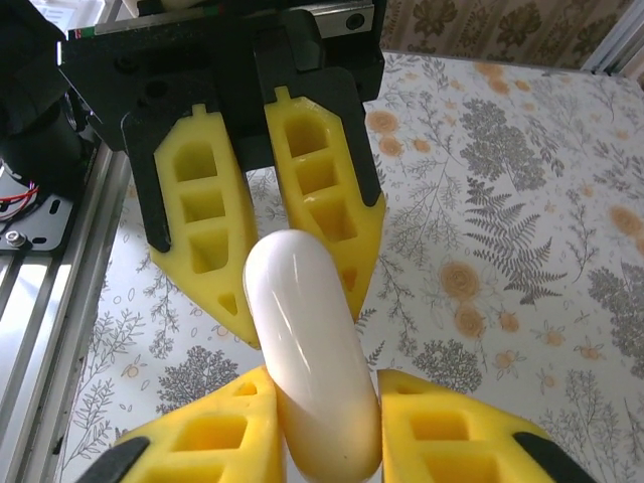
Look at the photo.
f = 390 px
Prompt: Find the depth of the case at 302,332.
Response: approx. 8.1 cm

Prompt: Which is the more faraway one, pixel 373,249 or pixel 303,327?
Response: pixel 373,249

Prompt: Let me know the depth of pixel 76,294.
Response: approx. 32.3 cm

Prompt: How far do you reckon pixel 373,249 is from pixel 266,22?
Response: approx. 7.1 cm

Prompt: Can you tell how far pixel 108,177 is from the camera?
Response: approx. 38.3 cm

